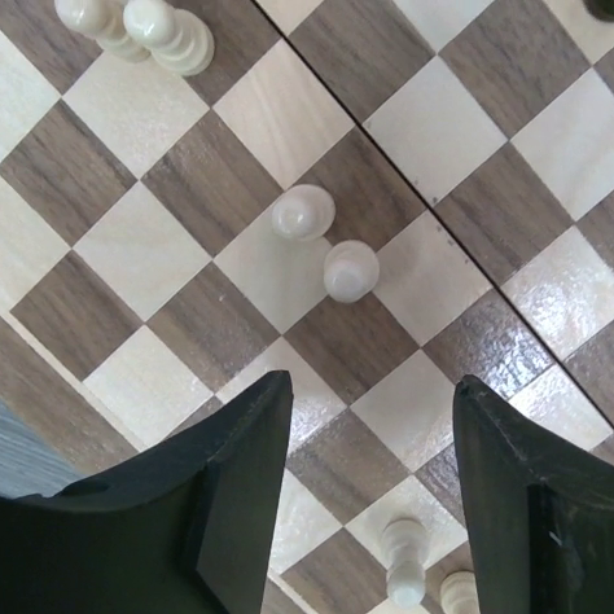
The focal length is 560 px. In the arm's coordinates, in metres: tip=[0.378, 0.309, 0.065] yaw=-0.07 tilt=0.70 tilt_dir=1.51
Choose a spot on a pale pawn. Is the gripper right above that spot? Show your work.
Pale pawn: at (166, 29)
Going straight down, the gripper lands at: (370, 360)
Gap right in the image ≈ -0.046 m
Gap up in the image ≈ 0.087 m
Image right, in the arm's axes = (cos(yaw), sin(yaw)) = (cos(-0.07), sin(-0.07)) = (0.998, -0.070)
Image up, in the arm's axes = (-sin(yaw), cos(yaw)) = (0.070, 0.998)
Move = gap right · image right + gap up · image up = -0.046 · (0.998, -0.070) + 0.087 · (0.070, 0.998) = (-0.040, 0.090) m
New position = tip + move = (0.378, 0.309) + (-0.040, 0.090) = (0.338, 0.399) m
Length of the move = √((-0.040)² + 0.090²) = 0.098 m
Lined up (within 0.02 m)? 0.098 ≥ 0.02, so no
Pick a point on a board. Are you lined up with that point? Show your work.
Board: at (86, 172)
Going straight down, the gripper lands at: (370, 360)
Gap right in the image ≈ -0.083 m
Gap up in the image ≈ 0.057 m
Image right, in the arm's axes = (cos(yaw), sin(yaw)) = (cos(-0.07), sin(-0.07)) = (0.998, -0.070)
Image up, in the arm's axes = (-sin(yaw), cos(yaw)) = (0.070, 0.998)
Move = gap right · image right + gap up · image up = -0.083 · (0.998, -0.070) + 0.057 · (0.070, 0.998) = (-0.079, 0.063) m
New position = tip + move = (0.378, 0.309) + (-0.079, 0.063) = (0.299, 0.372) m
Length of the move = √((-0.079)² + 0.063²) = 0.101 m
Lined up (within 0.02 m)? 0.101 ≥ 0.02, so no
